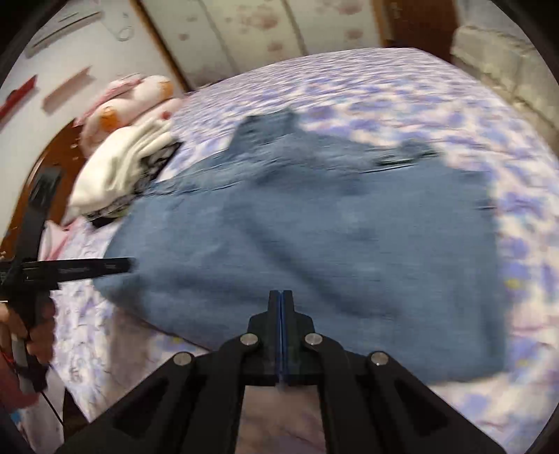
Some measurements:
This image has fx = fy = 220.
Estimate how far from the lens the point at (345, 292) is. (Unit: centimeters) 16.0cm
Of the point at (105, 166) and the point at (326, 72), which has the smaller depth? the point at (105, 166)
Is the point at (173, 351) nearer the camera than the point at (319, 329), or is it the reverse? the point at (319, 329)
